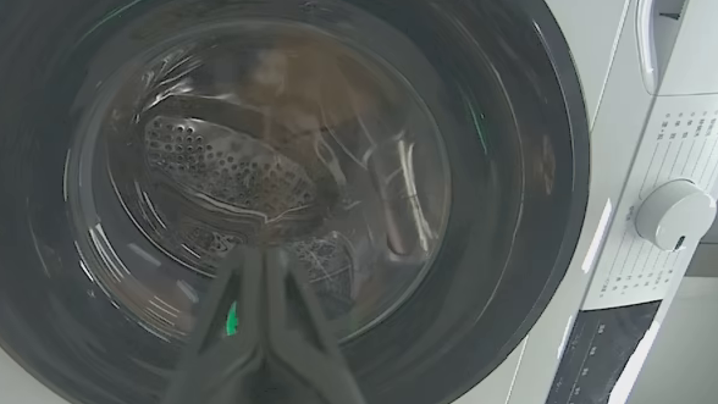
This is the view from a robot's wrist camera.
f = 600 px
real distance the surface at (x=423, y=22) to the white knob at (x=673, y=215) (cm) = 25.0
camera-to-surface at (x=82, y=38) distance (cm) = 39.2
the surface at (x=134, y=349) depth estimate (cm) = 52.2
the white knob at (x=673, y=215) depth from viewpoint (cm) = 49.7
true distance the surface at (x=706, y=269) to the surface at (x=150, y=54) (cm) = 133.9
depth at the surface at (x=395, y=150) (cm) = 49.9
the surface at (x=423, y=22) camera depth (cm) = 41.7
